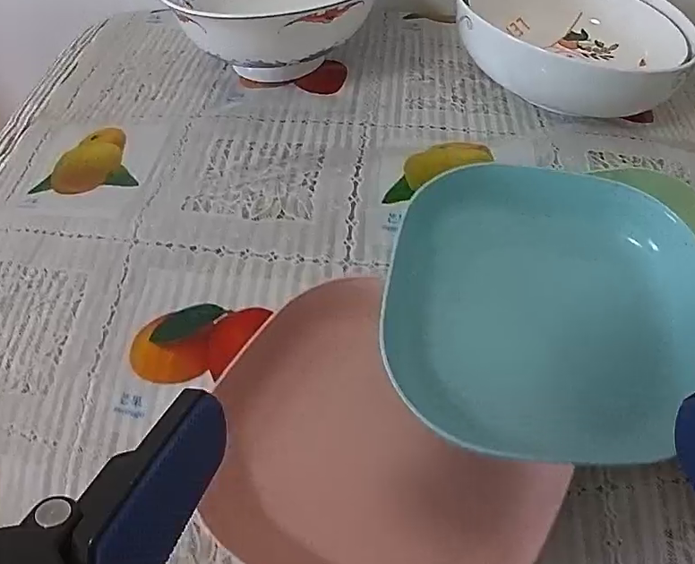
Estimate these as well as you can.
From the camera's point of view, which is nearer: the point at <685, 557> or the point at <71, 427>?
point at <685, 557>
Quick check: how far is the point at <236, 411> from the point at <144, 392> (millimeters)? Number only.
57
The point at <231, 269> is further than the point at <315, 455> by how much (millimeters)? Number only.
64
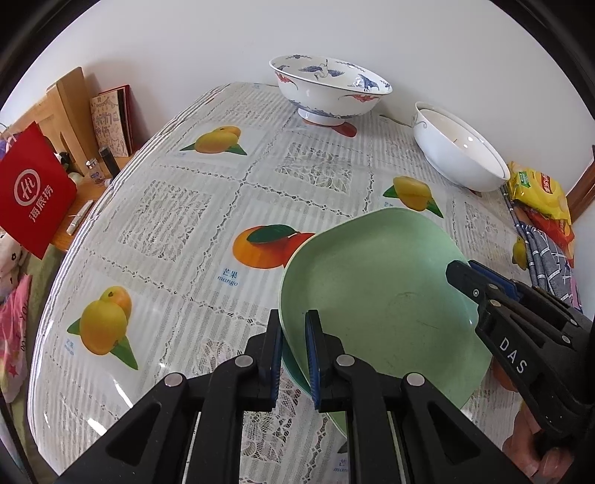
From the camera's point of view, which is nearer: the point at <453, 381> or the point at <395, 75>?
point at <453, 381>
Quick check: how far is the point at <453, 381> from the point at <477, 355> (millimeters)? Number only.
27
